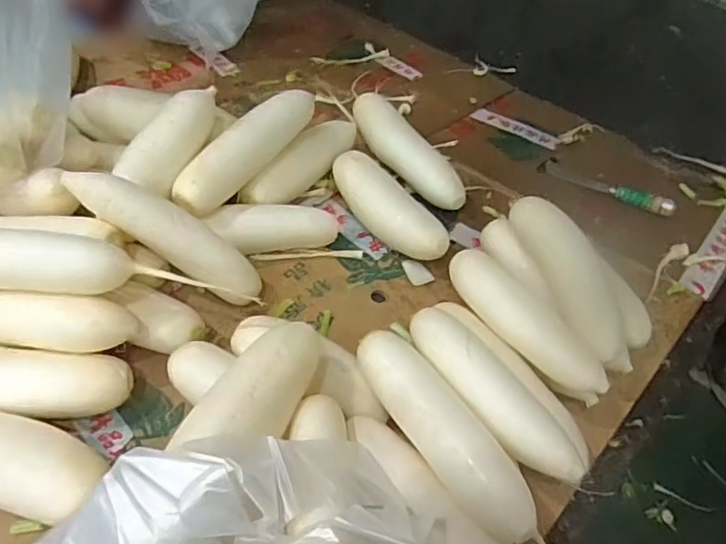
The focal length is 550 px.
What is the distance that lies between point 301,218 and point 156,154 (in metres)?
0.189

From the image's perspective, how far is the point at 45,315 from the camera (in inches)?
21.36

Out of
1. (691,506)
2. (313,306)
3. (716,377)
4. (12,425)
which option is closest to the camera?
(12,425)

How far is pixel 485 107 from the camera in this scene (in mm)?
986

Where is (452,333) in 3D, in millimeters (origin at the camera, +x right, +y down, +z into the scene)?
(88, 60, 534)

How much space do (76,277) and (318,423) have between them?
0.281 m

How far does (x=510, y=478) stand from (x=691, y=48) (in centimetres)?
148.5

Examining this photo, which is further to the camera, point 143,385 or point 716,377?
point 716,377

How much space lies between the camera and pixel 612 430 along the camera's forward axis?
595 mm

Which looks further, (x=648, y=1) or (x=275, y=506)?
(x=648, y=1)

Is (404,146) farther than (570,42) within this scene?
No

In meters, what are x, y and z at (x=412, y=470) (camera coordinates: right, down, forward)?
(0.044, 0.177, 0.487)

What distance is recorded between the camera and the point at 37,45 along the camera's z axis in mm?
620

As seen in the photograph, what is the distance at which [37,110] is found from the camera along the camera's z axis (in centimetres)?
63.2

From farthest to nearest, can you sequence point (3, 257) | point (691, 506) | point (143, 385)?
point (691, 506), point (143, 385), point (3, 257)

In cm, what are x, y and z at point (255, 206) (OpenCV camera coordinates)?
(-13.8, -8.4, 70.4)

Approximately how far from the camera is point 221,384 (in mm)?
469

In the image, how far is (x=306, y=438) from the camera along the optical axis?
0.468 m

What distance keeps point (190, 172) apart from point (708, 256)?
717mm

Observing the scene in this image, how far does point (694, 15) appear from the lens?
1437 millimetres

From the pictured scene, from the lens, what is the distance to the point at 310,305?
68.9cm

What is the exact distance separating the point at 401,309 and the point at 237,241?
222 mm

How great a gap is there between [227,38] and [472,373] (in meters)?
0.814
